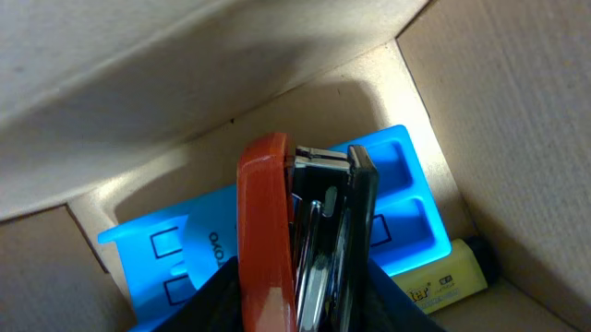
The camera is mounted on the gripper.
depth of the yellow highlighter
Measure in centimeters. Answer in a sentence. The camera is separated from the yellow highlighter by 13.6 centimetres.
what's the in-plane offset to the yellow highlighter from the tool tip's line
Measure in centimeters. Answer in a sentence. The planar move that aligns the end effector with the yellow highlighter is 6.8 centimetres right and 3.4 centimetres down.
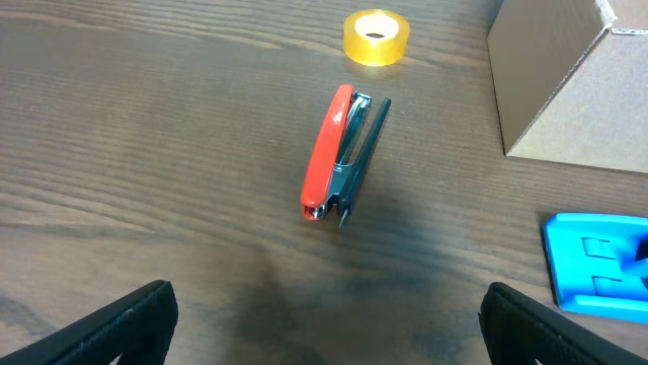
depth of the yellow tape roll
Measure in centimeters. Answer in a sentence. The camera is separated from the yellow tape roll by 28.1 centimetres.
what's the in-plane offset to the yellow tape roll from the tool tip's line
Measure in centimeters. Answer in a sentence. The planar move that aligns the end effector with the yellow tape roll is 4.3 centimetres right and 6.7 centimetres up.
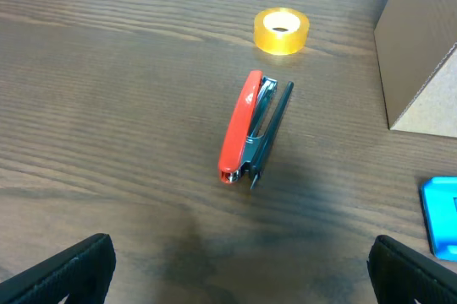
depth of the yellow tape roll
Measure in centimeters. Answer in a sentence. The camera is separated from the yellow tape roll by 28.2 centimetres.
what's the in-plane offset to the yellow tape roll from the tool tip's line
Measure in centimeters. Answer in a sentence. The planar move that aligns the end effector with the yellow tape roll is 4.3 centimetres right and 6.7 centimetres up.
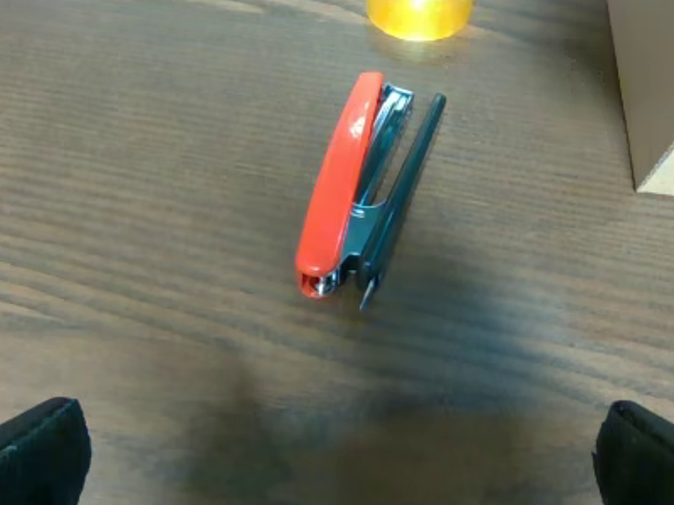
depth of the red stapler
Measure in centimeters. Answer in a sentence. The camera is separated from the red stapler by 19.7 centimetres.
